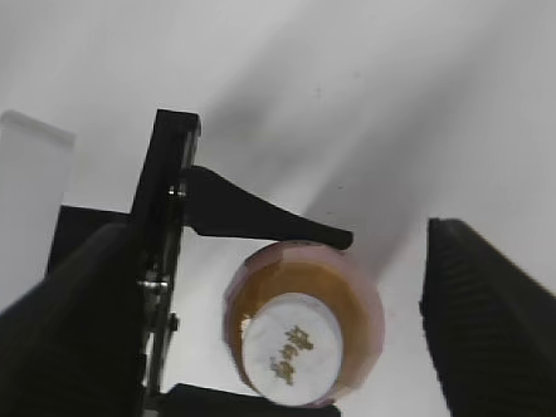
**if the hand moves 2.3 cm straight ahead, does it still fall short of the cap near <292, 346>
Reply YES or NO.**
YES

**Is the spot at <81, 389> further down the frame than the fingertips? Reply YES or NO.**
YES

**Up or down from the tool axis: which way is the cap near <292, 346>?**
down

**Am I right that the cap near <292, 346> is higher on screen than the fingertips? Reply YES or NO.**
NO

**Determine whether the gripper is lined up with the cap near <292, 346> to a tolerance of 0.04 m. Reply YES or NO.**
NO

